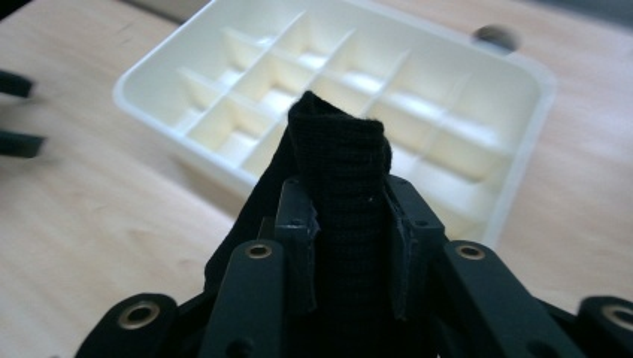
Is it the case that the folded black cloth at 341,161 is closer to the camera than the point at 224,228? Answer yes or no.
Yes

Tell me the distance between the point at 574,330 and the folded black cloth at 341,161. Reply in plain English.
I get 57 millimeters.

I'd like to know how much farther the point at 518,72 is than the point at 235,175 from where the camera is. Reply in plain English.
40 millimeters, approximately.

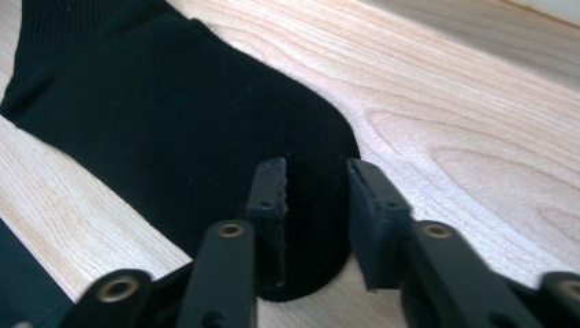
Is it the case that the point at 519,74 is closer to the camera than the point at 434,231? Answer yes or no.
No

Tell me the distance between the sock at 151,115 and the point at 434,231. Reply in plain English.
I get 106 millimeters.

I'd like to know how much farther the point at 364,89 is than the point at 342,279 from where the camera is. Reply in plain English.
26 millimeters, approximately.

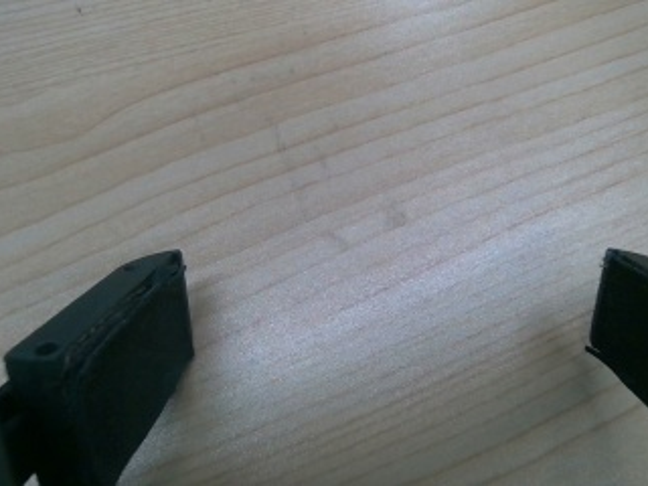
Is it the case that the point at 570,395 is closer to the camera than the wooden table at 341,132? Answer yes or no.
Yes

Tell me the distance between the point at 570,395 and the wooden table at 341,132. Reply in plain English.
I get 86 millimeters.

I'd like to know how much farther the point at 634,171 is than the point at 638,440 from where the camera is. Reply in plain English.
24 millimeters, approximately.

